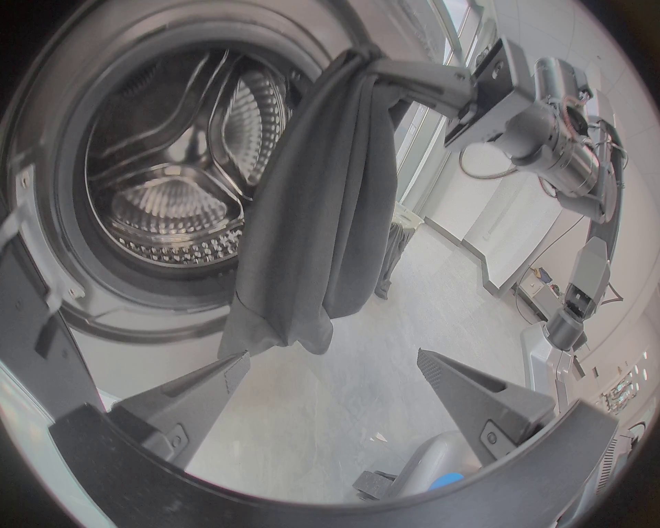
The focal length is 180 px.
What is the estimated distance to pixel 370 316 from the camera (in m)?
0.73

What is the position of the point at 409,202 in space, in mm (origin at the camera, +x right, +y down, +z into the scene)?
(914, -702, 1885)

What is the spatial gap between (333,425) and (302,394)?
0.12m

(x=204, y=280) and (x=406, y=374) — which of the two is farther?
(x=406, y=374)

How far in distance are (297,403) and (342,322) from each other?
0.33 meters

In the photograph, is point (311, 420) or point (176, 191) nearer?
point (176, 191)

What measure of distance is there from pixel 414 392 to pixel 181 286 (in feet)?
2.39

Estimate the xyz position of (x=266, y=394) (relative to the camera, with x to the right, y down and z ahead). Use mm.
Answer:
(-168, 347, 397)

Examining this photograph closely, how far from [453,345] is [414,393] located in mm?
398

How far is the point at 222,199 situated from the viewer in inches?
16.66

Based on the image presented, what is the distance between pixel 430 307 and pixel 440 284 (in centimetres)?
33.8

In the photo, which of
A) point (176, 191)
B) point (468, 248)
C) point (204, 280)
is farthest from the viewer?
point (468, 248)

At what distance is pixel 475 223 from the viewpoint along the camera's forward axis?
201.4 cm

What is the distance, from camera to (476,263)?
197.0 centimetres

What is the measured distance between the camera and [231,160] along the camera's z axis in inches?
14.24

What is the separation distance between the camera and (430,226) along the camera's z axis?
2.18m

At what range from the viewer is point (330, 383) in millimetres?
475

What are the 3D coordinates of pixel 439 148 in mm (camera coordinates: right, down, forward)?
(1144, -1210, 1485)

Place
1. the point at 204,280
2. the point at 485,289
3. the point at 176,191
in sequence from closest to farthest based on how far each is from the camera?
the point at 204,280, the point at 176,191, the point at 485,289

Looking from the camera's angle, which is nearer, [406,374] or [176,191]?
[176,191]

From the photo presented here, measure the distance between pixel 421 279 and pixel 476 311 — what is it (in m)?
0.53

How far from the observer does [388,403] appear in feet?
1.53

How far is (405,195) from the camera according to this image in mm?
1848
